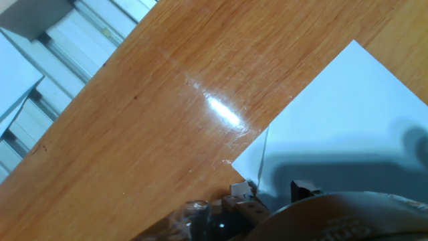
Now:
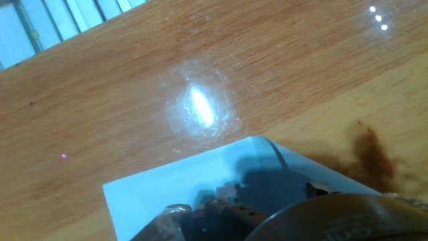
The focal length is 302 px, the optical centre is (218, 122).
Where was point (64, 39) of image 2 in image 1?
[139, 20]
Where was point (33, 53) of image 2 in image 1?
[115, 48]
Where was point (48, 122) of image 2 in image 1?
[160, 107]
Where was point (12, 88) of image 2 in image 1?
[110, 89]
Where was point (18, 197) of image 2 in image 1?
[162, 196]
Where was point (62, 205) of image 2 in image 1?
[210, 185]
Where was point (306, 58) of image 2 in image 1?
out of view
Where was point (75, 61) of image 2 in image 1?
[160, 36]
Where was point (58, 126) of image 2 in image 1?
[172, 108]
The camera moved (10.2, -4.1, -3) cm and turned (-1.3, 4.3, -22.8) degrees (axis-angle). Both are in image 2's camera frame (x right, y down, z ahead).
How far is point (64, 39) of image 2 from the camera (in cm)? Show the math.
Match in image 1: (139, 20)
Lens distortion: small
Corrected for the turn = (139, 20) rotated by (1.3, -4.3, 22.8) degrees = (163, -17)
Disparity in x = 163 - 64 = 99 px
Pixels from centre = 163 - 218 = -55 px
Depth = (focal length × move right - pixels from centre × move ahead) / disparity = (302 × 10.2 - (-55) × (-3)) / 99 = (3080.4 - 165) / 99 = 2915.4 / 99 = 29.4 cm
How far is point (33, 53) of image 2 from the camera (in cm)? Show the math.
Match in image 1: (115, 48)
Lens distortion: small
Corrected for the turn = (115, 48) rotated by (1.3, -4.3, 22.8) degrees = (129, -1)
Disparity in x = 129 - 33 = 96 px
Pixels from centre = 129 - 218 = -89 px
Depth = (focal length × move right - pixels from centre × move ahead) / disparity = (302 × 10.2 - (-89) × (-3)) / 96 = (3080.4 - 267) / 96 = 2813.4 / 96 = 29.3 cm
